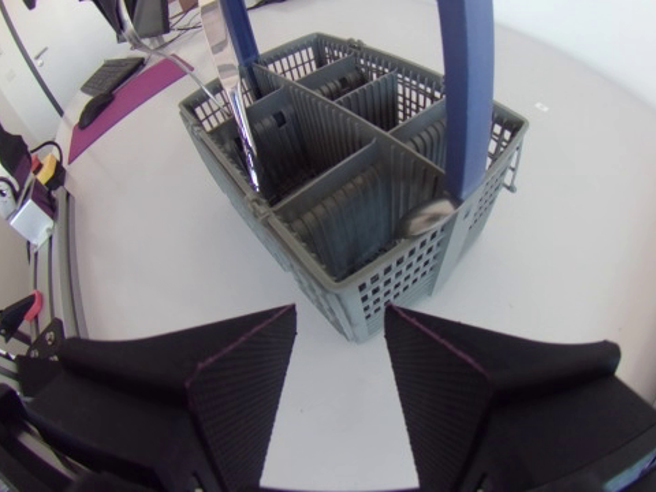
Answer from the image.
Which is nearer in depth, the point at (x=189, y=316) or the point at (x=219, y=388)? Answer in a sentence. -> Pretty sure it's the point at (x=219, y=388).
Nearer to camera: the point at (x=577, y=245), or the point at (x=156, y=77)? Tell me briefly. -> Closer: the point at (x=577, y=245)
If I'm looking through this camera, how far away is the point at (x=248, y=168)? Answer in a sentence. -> I'd estimate 9.3 in.
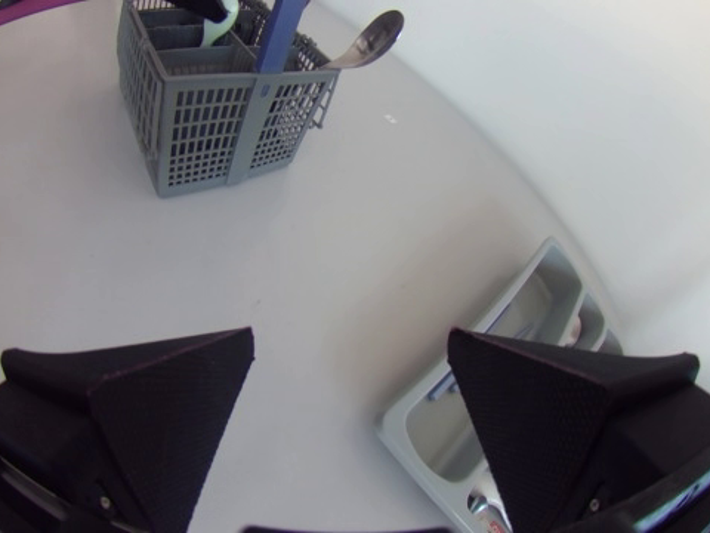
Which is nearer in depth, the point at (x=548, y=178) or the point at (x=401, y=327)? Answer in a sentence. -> Pretty sure it's the point at (x=401, y=327).
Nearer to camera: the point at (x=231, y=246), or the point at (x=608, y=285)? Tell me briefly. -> Closer: the point at (x=231, y=246)
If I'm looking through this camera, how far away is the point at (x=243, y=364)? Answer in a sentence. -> I'd estimate 3.8 in.
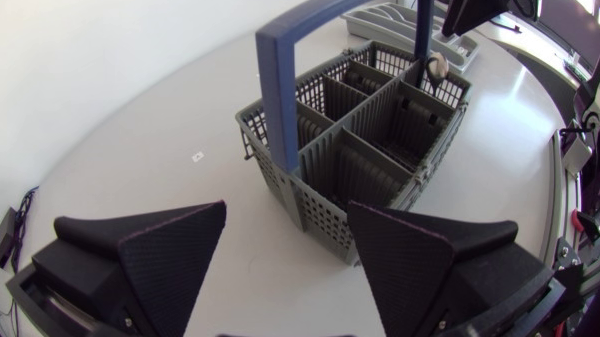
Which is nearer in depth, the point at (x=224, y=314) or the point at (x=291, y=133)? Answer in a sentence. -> Pretty sure it's the point at (x=291, y=133).
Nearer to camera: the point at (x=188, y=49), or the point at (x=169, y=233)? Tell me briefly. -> Closer: the point at (x=169, y=233)
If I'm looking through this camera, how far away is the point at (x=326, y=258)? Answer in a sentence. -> I'd estimate 8.9 in.
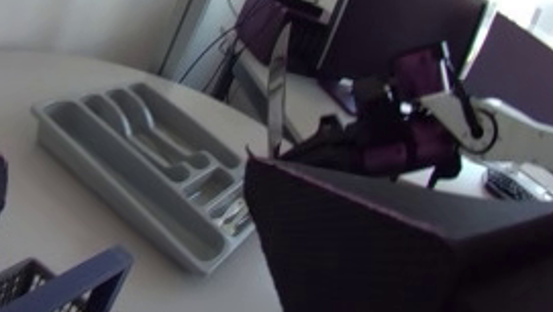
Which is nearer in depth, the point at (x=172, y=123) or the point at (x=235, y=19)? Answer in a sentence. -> Pretty sure it's the point at (x=172, y=123).
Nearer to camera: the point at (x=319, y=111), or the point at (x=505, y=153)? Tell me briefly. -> Closer: the point at (x=505, y=153)
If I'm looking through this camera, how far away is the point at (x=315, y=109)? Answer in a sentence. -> I'd estimate 54.3 in.
